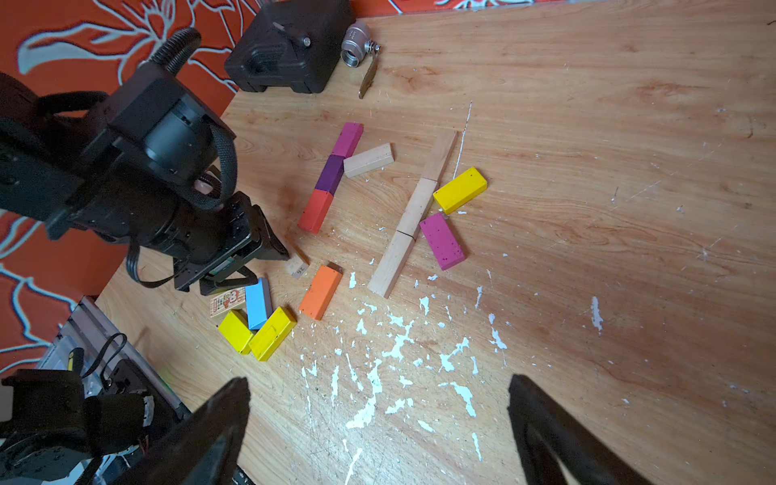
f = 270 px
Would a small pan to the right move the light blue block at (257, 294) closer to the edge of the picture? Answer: yes
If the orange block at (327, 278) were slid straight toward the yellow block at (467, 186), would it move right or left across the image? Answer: right
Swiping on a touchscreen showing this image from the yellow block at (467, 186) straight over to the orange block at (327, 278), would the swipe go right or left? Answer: left
